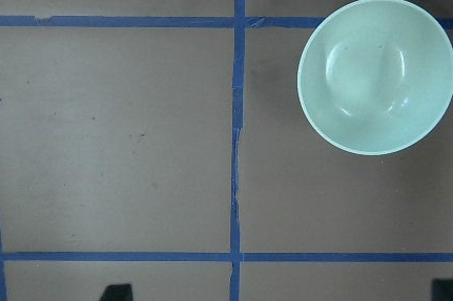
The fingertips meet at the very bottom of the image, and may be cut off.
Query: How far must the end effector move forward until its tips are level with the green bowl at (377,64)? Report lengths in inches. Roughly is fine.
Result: 12
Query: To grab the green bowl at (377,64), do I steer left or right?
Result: right
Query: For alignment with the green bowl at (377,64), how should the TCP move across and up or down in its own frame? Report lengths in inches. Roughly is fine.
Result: 5 right, 3 up
